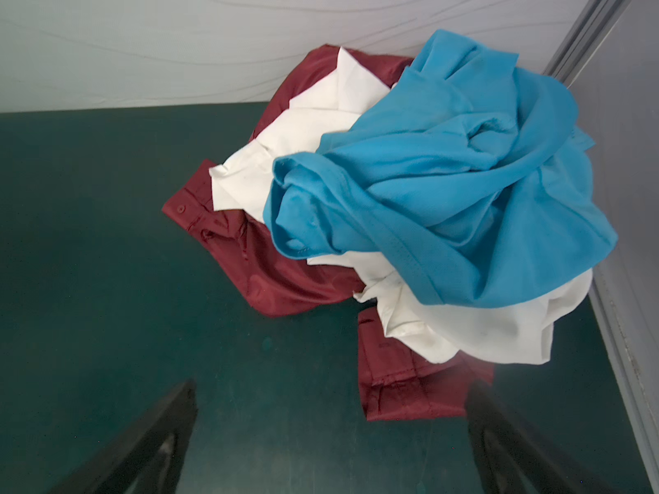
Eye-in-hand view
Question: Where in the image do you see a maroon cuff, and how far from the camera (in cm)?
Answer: (413, 385), 30.2 cm

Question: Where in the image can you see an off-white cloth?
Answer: (477, 329)

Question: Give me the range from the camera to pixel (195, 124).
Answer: about 48.2 cm

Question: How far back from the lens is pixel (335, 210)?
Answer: about 20.6 cm

